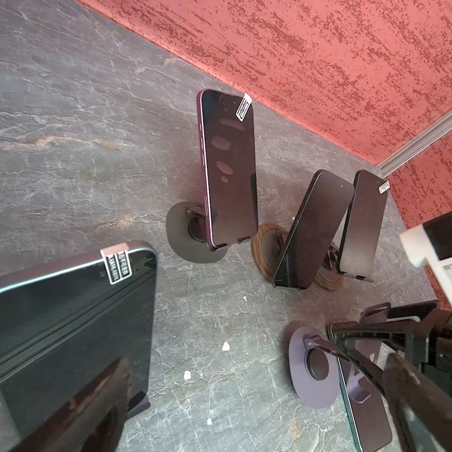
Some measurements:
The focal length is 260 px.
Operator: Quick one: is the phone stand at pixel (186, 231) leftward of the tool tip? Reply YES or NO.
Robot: YES
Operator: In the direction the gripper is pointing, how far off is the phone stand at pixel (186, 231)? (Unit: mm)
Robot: The phone stand at pixel (186, 231): 218 mm.
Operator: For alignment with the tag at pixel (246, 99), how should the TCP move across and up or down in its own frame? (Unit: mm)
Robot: Shift 8 mm left and 77 mm up.
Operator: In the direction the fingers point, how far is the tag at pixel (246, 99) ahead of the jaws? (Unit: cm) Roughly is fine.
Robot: 24 cm or so.
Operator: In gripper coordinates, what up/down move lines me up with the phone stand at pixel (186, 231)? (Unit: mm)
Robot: It's 61 mm down.
